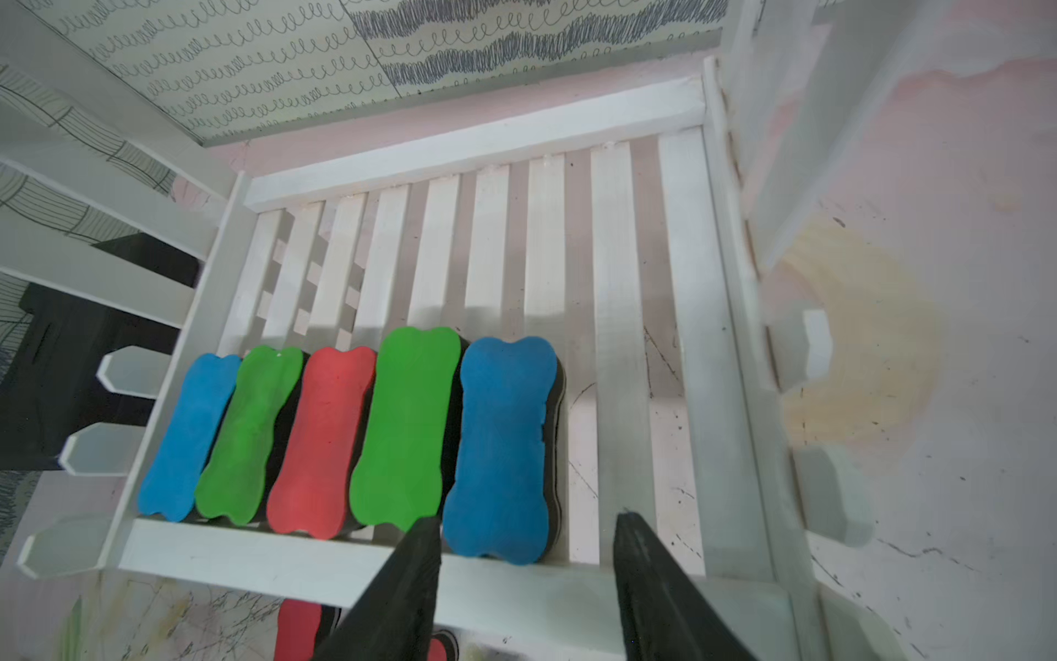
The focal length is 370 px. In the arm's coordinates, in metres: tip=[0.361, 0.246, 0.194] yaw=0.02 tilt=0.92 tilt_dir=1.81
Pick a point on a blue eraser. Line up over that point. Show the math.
Blue eraser: pixel (167, 492)
Going straight down, the gripper lands at: (546, 528)
Error right in the image ~ -0.175 m
Error up in the image ~ 0.009 m
Image right, in the arm's axes = (cos(yaw), sin(yaw)) = (cos(0.02), sin(0.02)) = (1.000, 0.020)
Image up, in the arm's axes = (-sin(yaw), cos(yaw)) = (-0.020, 1.000)
Move = error right * image right + error up * image up = -0.175 * (1.000, 0.020) + 0.009 * (-0.020, 1.000) = (-0.175, 0.005) m
Goal = tip + move = (0.361, 0.246) + (-0.175, 0.005) = (0.186, 0.251) m
Length of the move = sqrt((-0.175)**2 + 0.005**2) = 0.175 m
Lined up to begin with (within 0.02 m)? 0.175 >= 0.02, so no
